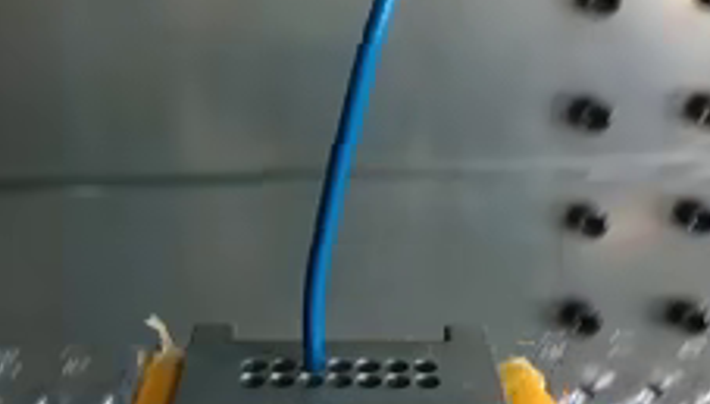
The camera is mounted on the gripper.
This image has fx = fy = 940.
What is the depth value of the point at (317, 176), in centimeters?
Approx. 26 cm.

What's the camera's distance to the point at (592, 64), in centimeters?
Approx. 25 cm.

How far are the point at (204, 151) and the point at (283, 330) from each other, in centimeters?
Approx. 6 cm.

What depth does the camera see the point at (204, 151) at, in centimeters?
Approx. 25 cm.

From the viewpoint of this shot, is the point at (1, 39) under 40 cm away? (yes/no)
Yes.

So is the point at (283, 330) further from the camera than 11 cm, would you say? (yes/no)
Yes.

